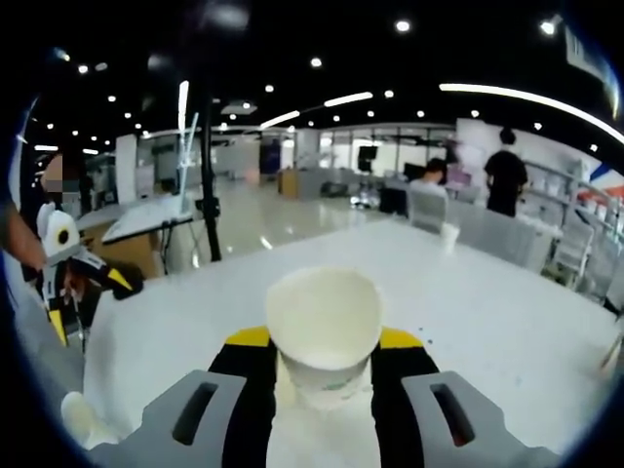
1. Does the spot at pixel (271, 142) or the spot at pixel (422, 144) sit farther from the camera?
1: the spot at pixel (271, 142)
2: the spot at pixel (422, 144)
1: the spot at pixel (271, 142)
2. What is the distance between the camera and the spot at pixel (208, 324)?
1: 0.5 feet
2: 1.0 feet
2: 1.0 feet
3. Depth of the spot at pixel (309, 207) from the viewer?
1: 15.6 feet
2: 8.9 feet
1: 15.6 feet
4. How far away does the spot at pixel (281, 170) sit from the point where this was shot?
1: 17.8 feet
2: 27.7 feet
1: 17.8 feet
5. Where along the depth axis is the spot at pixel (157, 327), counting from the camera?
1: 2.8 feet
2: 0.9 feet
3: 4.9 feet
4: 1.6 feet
2: 0.9 feet
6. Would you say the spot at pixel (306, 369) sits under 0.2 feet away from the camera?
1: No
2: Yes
1: No
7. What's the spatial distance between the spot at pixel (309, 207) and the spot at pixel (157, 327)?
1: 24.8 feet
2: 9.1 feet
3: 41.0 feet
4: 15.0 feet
4: 15.0 feet
